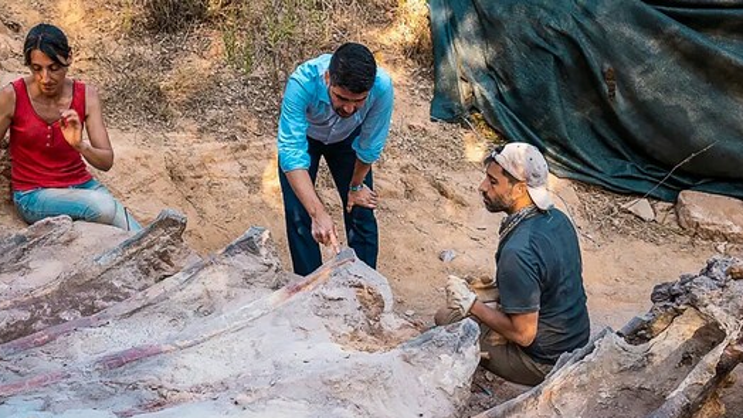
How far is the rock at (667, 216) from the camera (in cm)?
567.2
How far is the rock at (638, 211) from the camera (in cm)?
566.8
